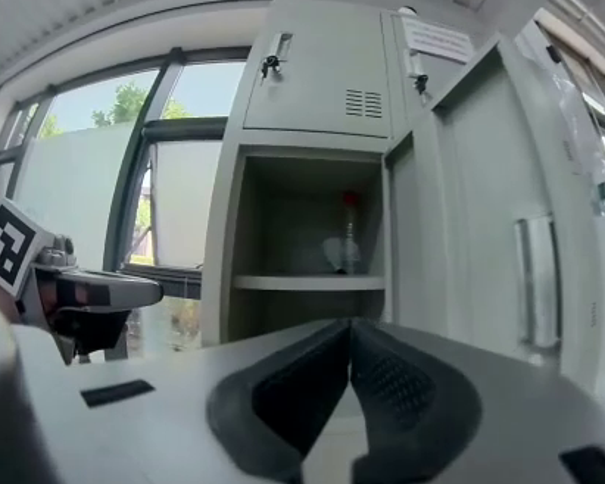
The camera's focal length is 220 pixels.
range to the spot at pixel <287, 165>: 41.0 cm
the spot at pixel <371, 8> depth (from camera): 37.5 cm
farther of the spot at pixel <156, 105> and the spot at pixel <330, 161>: the spot at pixel <156, 105>
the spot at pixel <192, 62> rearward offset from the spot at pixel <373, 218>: 80.5 cm
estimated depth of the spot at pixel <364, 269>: 56.5 cm
